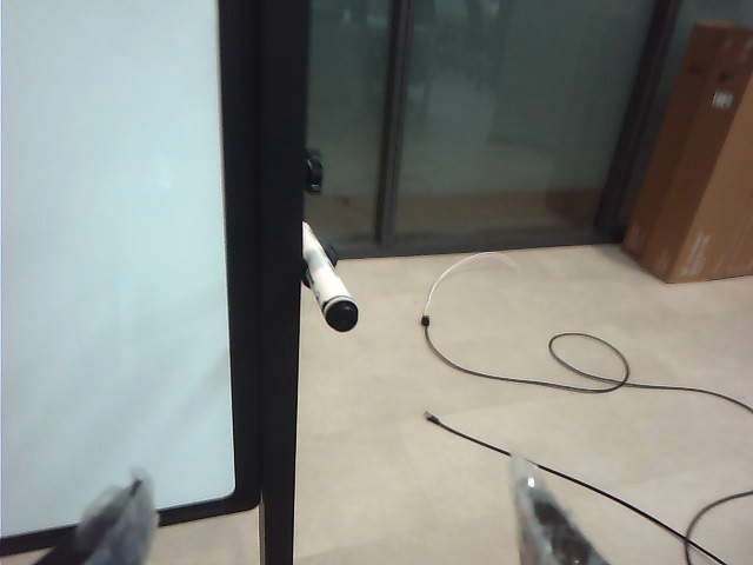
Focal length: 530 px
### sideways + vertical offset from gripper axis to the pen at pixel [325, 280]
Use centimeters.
The gripper should go 2.2 cm to the left and 4.9 cm down.

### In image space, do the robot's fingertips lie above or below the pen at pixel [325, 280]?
The robot's fingertips appear below the pen at pixel [325, 280] in the shot.

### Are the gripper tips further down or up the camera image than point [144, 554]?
In the camera image, the gripper tips appear further up.

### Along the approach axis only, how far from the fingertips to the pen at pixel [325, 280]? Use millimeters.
It's 151 mm.

